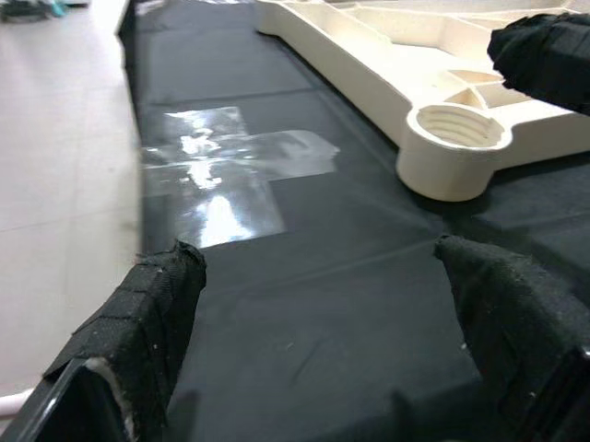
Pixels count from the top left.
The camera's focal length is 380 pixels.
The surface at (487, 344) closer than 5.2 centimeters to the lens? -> No.
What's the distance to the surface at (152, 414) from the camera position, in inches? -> The surface at (152, 414) sits about 2.8 inches away.
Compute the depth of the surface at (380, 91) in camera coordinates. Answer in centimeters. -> About 27.2 centimeters from the camera.
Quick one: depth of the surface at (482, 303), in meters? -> That's 0.083 meters.
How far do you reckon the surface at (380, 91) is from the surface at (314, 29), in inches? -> 5.1 inches
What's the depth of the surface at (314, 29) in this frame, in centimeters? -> That's 35.6 centimeters.
